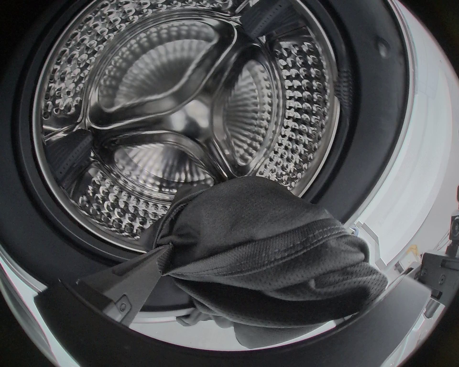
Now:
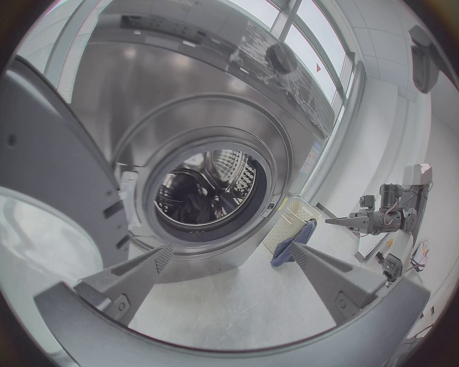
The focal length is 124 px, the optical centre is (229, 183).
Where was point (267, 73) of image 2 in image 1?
out of view
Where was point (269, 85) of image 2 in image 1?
out of view
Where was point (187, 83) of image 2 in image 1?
out of view
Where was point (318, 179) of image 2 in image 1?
hidden
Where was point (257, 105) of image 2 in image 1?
out of view
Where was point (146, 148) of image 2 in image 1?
out of view
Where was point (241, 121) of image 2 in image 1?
out of view
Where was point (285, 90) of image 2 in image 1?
out of view
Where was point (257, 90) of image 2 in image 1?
out of view
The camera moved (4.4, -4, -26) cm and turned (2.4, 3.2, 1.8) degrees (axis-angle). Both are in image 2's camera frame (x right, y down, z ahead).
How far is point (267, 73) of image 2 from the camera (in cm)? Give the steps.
In image 1: out of view, so can't triangulate
Estimated depth ≈ 15.5 cm
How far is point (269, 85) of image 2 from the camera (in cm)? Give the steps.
In image 1: out of view, so can't triangulate
Estimated depth ≈ 16.9 cm
